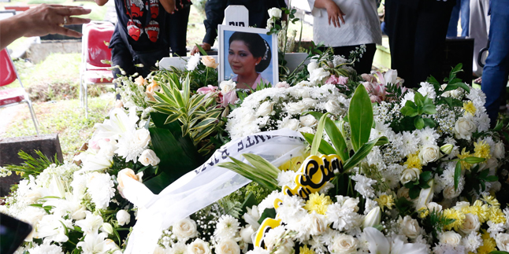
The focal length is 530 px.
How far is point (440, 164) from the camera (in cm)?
231.2
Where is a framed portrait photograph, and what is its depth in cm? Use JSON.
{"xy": [247, 56], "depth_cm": 320.7}
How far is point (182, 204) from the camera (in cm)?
225.1
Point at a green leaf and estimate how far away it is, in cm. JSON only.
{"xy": [360, 117], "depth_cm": 221.4}
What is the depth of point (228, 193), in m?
2.27
